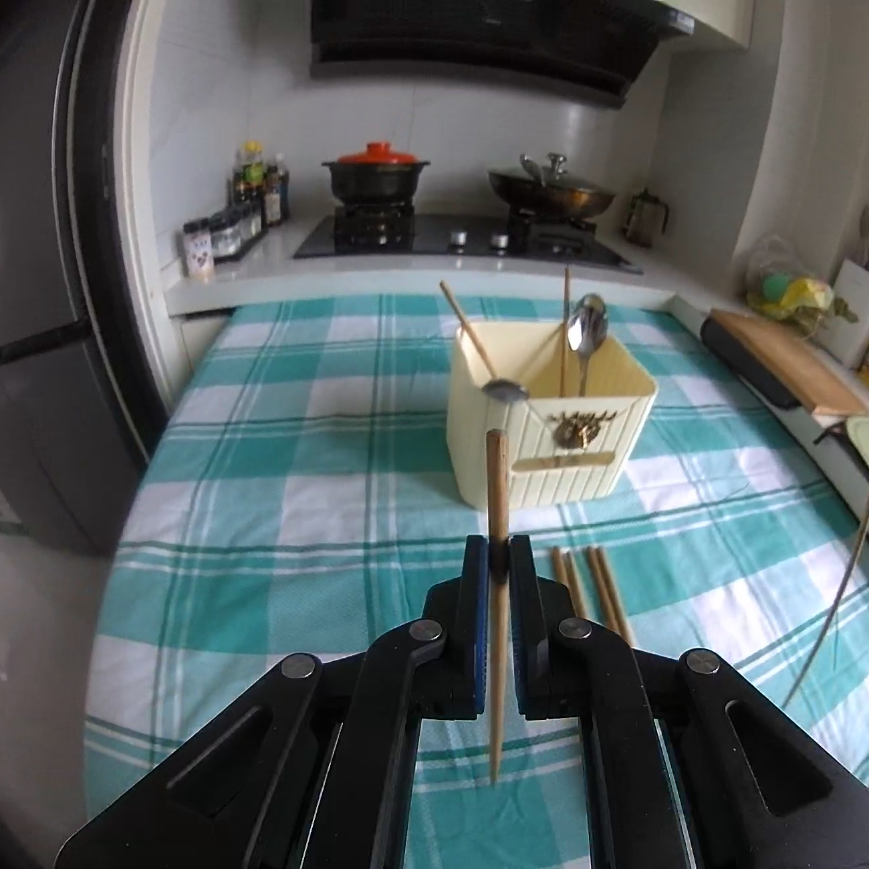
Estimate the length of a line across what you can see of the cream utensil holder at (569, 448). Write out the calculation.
Actual span ~ 17.9 cm
Edge pixels: (551, 323), (551, 504)
Span in the image = 504 - 323 = 181 px
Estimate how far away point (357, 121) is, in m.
0.855
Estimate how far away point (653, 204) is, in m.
1.057
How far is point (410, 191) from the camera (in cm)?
81.4
